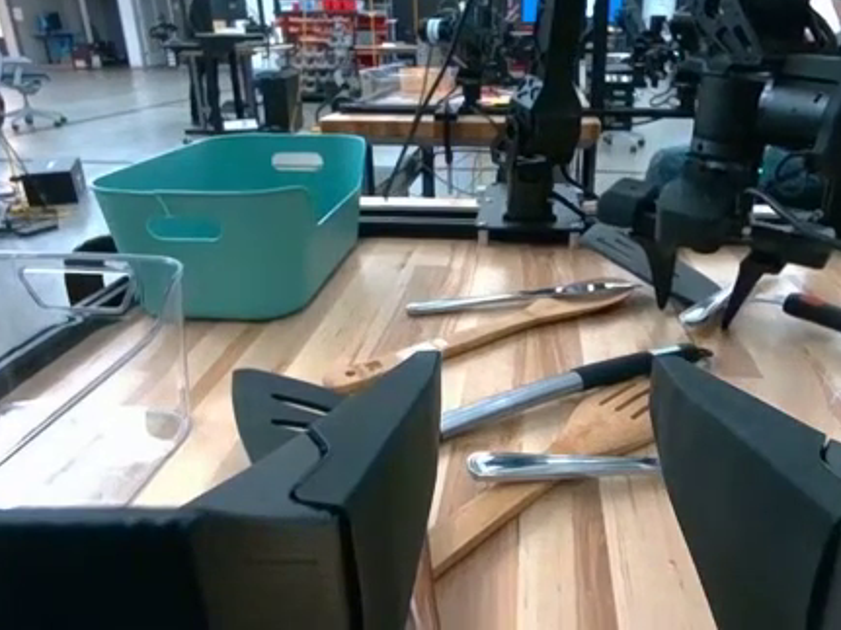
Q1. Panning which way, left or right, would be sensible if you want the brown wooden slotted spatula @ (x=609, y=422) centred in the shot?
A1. Right

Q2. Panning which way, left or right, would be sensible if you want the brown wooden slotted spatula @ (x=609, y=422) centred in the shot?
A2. Right

